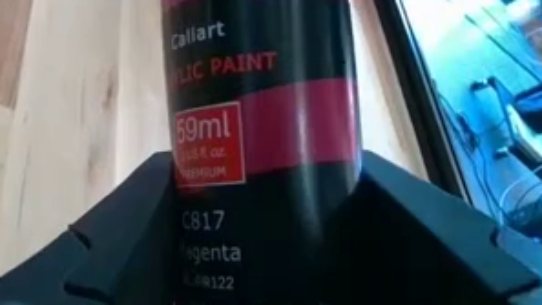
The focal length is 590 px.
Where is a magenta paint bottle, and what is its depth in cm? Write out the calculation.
Pixel: (250, 90)
Edge pixels: (170, 110), (354, 93)
Size in the image = √((354 − 170)² + (110 − 93)²) = 185 px
Real size ≈ 2.8 cm
Distance = focal length × real size ÷ size in the image = 590 × 2.8 ÷ 185 = 8.9 cm
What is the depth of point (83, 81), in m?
0.241
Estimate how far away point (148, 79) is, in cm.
27.1
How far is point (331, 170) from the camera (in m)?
0.085
